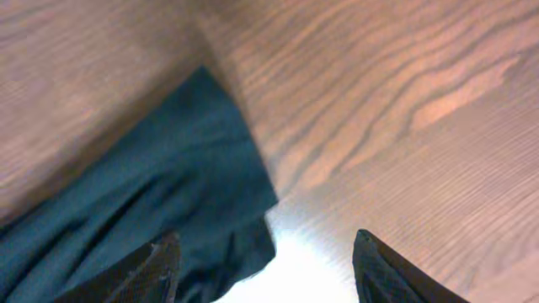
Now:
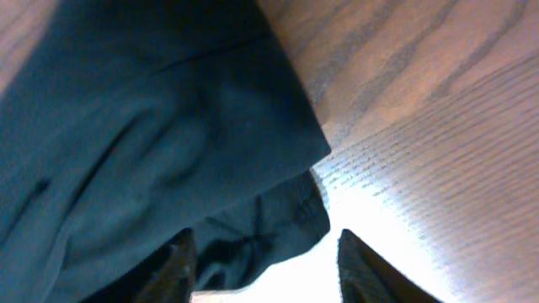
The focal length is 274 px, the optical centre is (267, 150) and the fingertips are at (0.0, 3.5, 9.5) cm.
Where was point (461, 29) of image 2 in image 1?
[345, 140]
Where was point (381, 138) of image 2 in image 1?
[305, 196]
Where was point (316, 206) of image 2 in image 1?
[267, 239]
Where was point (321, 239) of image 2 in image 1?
[270, 261]
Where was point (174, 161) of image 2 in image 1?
[180, 207]
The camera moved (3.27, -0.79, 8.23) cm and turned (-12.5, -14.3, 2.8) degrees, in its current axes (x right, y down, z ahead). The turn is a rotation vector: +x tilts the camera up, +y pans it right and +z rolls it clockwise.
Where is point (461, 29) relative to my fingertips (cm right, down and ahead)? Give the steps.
In image 1: (345, 140)
Lens distortion: small
With the camera's turn undone = (345, 140) rotated by (12.5, 14.3, -2.8) degrees = (429, 67)
Shift in y = 67 - 29 = 38 px
Pixels from centre = 67 - 150 = -83 px
Depth = (focal length * move down - pixels from centre * move ahead) / shift = (274 * (-0.79) - (-83) * 8.23) / 38 = (-216.46 - (-683.09)) / 38 = 466.63 / 38 = 12.3 cm
Right of the camera ≈ 8.9 cm
Down from the camera ≈ -5.5 cm
From the fingertips = (right, down, depth) - fingertips = (8.9, -5.5, 12.3) - (0.0, 3.5, 9.5) = (8.9, -9.0, 2.8) cm
Would the fingertips close on that exact spot? no
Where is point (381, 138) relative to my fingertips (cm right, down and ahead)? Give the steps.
In image 1: (305, 196)
Lens distortion: small
With the camera's turn undone = (305, 196) rotated by (12.5, 14.3, -2.8) degrees = (379, 133)
Shift in y = 133 - 138 = -5 px, too small to triangulate
Depth by eye ≈ 13.3 cm
Right of the camera = (x - centre x) * depth / focal length = (381 - 267) * 13.3 / 274 = 5.5 cm
Down from the camera = (y - centre y) * depth / focal length = (138 - 150) * 13.3 / 274 = -0.6 cm
From the fingertips = (right, down, depth) - fingertips = (5.5, -0.6, 13.3) - (0.0, 3.5, 9.5) = (5.5, -4.1, 3.8) cm
Would the fingertips close on that exact spot? no
